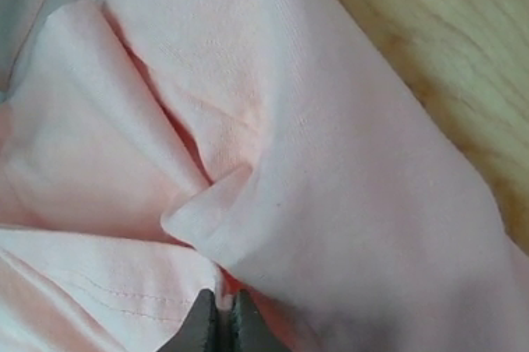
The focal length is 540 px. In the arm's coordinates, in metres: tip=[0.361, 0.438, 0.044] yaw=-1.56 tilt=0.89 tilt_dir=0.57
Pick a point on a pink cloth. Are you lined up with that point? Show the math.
Pink cloth: pixel (201, 123)
Where the gripper would land, going straight down: (273, 287)
Error right in the picture ≈ -0.007 m
Error up in the picture ≈ 0.050 m
Picture right, in the arm's axes = (cos(yaw), sin(yaw)) = (cos(-1.56), sin(-1.56)) = (0.011, -1.000)
Picture up, in the arm's axes = (-sin(yaw), cos(yaw)) = (1.000, 0.011)
Move = error right × picture right + error up × picture up = -0.007 × (0.011, -1.000) + 0.050 × (1.000, 0.011) = (0.050, 0.008) m
New position = tip + move = (0.361, 0.438) + (0.050, 0.008) = (0.411, 0.446) m
Length of the move = √(0.050² + 0.008²) = 0.051 m
Lined up (within 0.02 m)? 0.051 ≥ 0.02, so no
